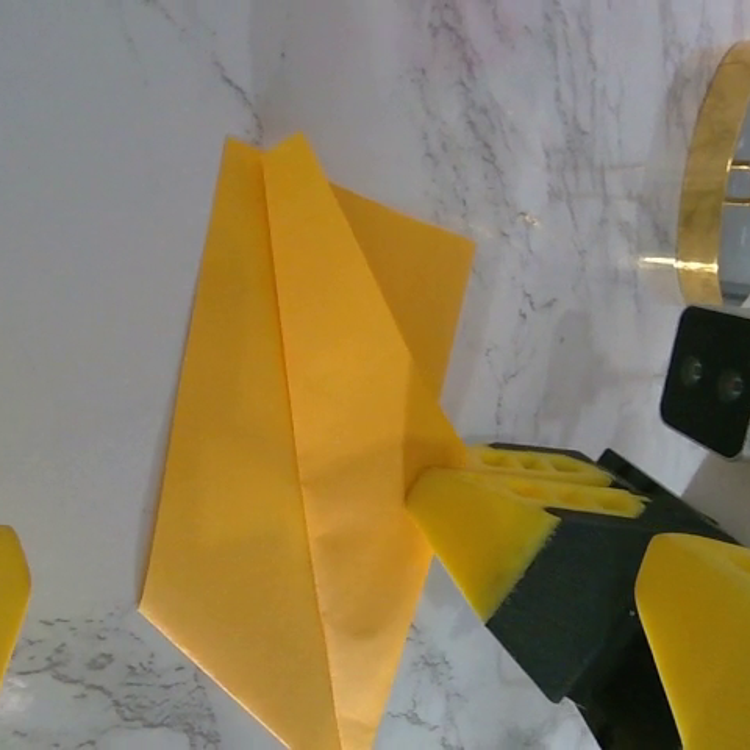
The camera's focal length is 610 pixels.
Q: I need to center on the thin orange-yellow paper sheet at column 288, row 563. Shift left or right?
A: Left
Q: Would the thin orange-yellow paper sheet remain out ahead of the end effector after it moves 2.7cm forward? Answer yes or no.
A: Yes
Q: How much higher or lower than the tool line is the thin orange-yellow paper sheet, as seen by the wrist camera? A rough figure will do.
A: Down 5cm
